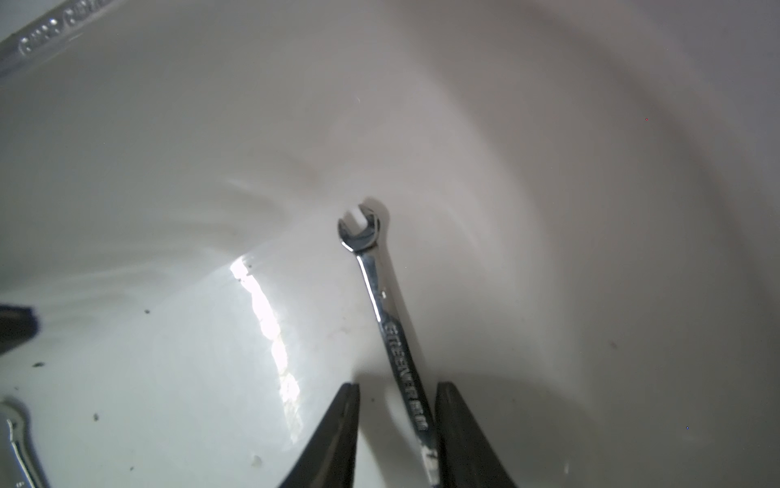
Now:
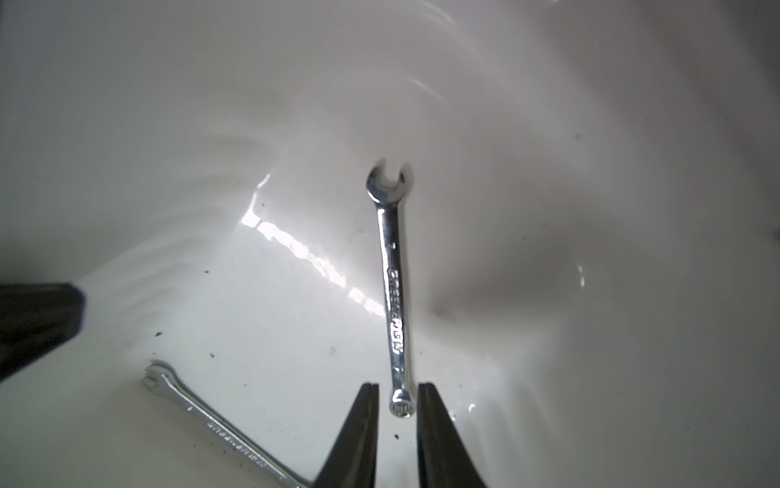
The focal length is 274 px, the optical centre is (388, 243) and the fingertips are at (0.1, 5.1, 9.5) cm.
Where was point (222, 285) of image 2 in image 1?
[154, 333]
